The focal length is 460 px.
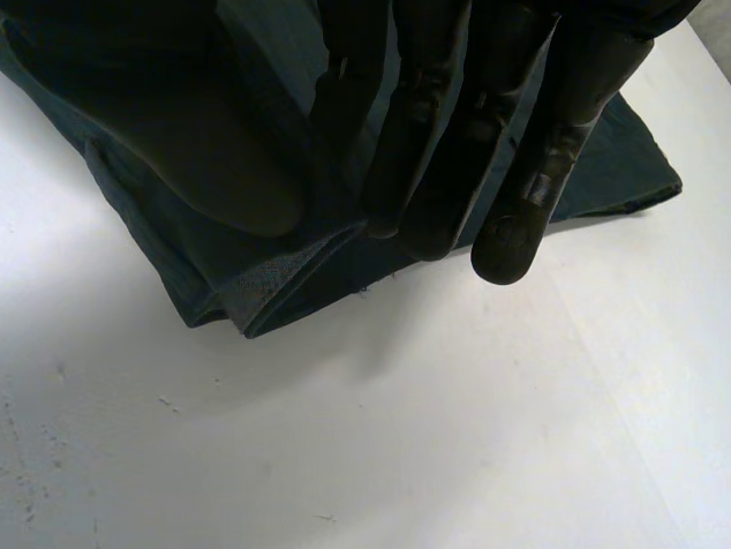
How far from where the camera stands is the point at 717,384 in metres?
0.29

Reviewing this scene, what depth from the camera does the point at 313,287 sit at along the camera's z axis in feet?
0.58

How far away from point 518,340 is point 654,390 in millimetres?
102

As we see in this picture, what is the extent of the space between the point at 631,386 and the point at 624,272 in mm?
76

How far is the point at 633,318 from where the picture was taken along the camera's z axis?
0.27 m

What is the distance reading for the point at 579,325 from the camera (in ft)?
0.80

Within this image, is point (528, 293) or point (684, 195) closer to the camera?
point (528, 293)

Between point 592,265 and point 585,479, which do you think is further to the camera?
point 592,265

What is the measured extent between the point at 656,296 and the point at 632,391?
0.08 metres

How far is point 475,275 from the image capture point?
0.731 ft

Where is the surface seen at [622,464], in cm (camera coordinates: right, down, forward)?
(12.6, 9.3, 22.3)

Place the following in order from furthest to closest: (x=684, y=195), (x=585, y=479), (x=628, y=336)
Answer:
(x=684, y=195) > (x=628, y=336) > (x=585, y=479)

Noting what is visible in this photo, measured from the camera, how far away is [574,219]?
285mm

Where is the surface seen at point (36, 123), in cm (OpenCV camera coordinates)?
(-11.8, -5.4, 15.9)

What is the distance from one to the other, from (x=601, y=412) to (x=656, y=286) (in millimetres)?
117

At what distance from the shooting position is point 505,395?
0.673 feet

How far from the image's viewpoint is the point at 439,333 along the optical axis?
0.659 ft

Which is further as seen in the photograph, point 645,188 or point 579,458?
point 645,188

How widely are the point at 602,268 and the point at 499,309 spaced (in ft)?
0.32

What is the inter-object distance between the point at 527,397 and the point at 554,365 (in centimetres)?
2.7

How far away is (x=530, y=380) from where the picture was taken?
0.21 meters

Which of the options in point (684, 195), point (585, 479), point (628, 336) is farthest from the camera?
point (684, 195)

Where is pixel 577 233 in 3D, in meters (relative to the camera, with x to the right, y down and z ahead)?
(0.130, -0.025, 0.279)
